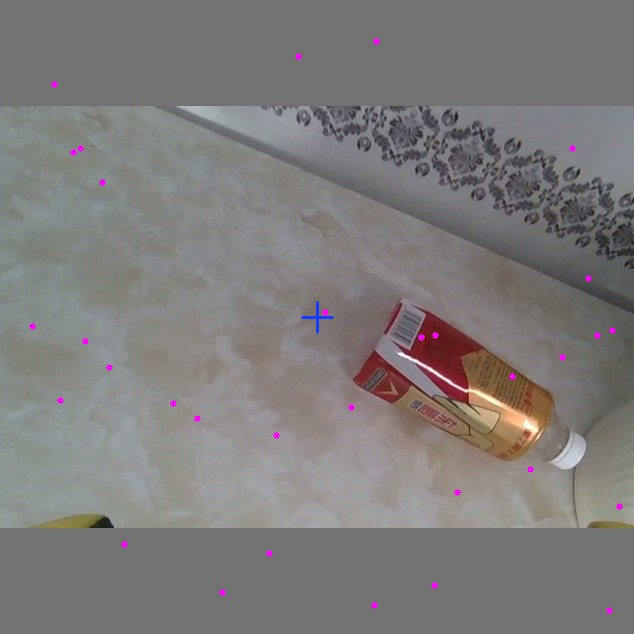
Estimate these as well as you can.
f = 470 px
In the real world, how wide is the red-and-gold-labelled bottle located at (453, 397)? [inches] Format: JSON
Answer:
{"result_in": 2.5}
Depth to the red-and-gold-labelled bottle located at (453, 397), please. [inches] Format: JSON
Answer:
{"result_in": 12.7}
